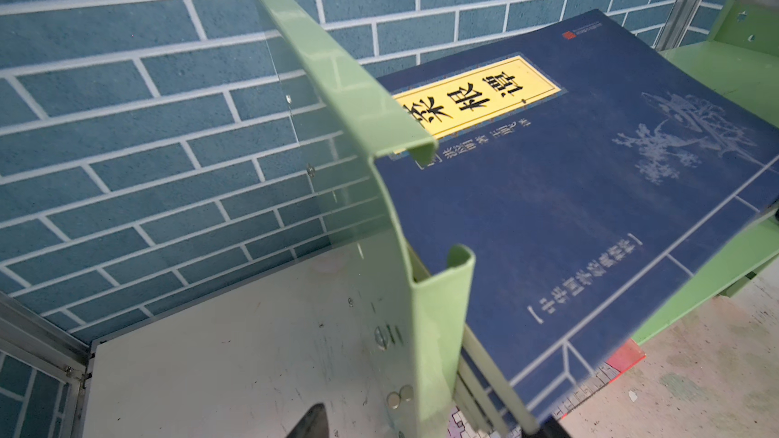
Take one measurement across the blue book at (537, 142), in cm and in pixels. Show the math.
Physical size: about 13.6 cm
Edges: (454, 54), (677, 289)
Size in the image = sqrt((677 - 454)^2 + (289 - 54)^2) = 324 px
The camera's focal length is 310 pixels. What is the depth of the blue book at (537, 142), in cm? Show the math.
Distance = focal length * physical size / size in the image = 310 * 13.6 / 324 = 13.0 cm
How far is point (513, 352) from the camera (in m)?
0.078
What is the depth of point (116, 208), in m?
0.358
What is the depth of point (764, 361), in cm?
40.2
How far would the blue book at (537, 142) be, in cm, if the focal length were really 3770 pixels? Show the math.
Distance = focal length * physical size / size in the image = 3770 * 13.6 / 324 = 158.2 cm
